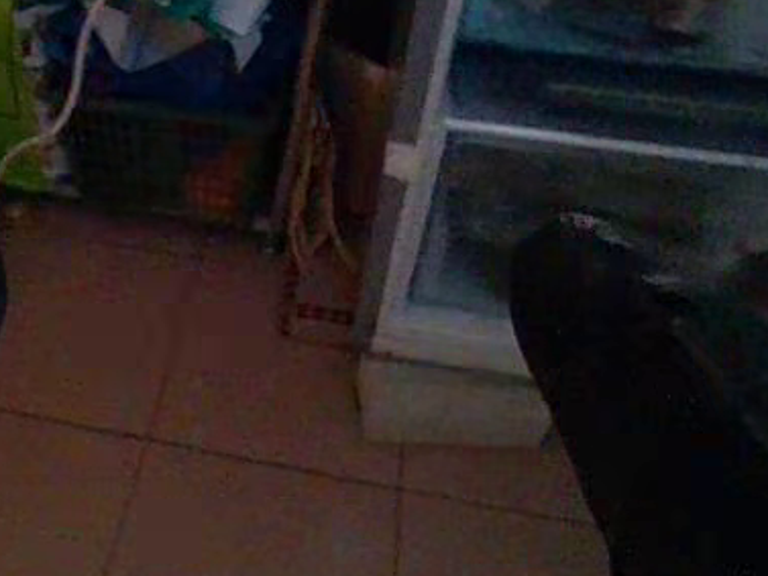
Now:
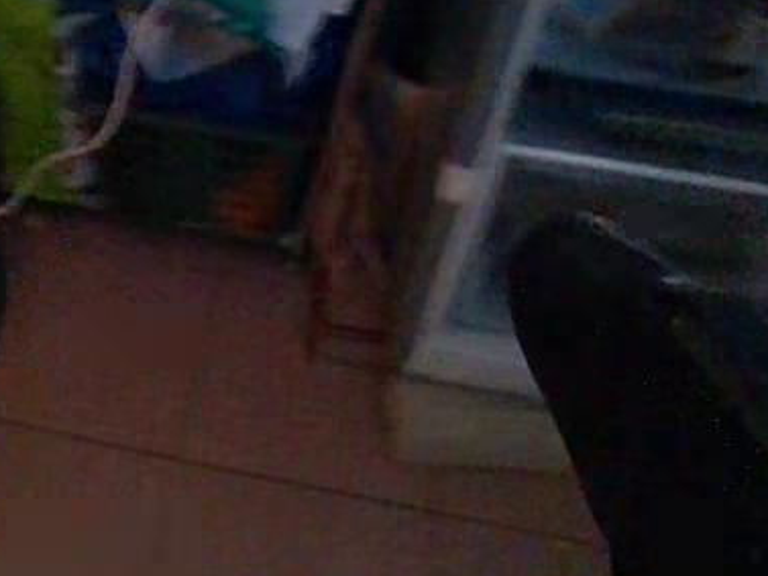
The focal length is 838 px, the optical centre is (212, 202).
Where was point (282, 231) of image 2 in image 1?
[255, 215]
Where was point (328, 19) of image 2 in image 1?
[272, 1]
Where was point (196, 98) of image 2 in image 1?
[161, 85]
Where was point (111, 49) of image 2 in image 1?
[73, 39]
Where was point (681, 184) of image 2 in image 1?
[625, 153]
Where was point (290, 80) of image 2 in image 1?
[242, 63]
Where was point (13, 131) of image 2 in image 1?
out of view
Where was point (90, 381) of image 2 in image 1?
[65, 365]
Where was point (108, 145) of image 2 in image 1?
[73, 133]
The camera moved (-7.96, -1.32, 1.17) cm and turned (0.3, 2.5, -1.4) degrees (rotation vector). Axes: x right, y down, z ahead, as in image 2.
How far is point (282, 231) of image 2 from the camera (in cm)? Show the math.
Match in image 1: (255, 215)
Lens distortion: small
With the camera's turn undone = (255, 215) rotated by (-0.3, -2.5, 1.4) degrees = (218, 220)
Disparity in x = 218 - 282 = -64 px
Pixels from centre = 218 - 212 = 6 px
Depth = (focal length × move right - pixels from centre × move ahead) / disparity = (838 × (-7.96) - 6 × 1.17) / (-64) = (-6670.48 - 7.02) / (-64) = -6677.5 / (-64) = 104.3 cm
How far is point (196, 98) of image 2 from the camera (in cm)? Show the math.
Match in image 1: (161, 85)
Lens distortion: small
With the camera's turn undone = (161, 85) rotated by (-0.3, -2.5, 1.4) degrees = (127, 87)
Disparity in x = 127 - 196 = -69 px
Pixels from centre = 127 - 212 = -85 px
Depth = (focal length × move right - pixels from centre × move ahead) / disparity = (838 × (-7.96) - (-85) × 1.17) / (-69) = (-6670.48 - (-99.45)) / (-69) = -6571.03 / (-69) = 95.2 cm
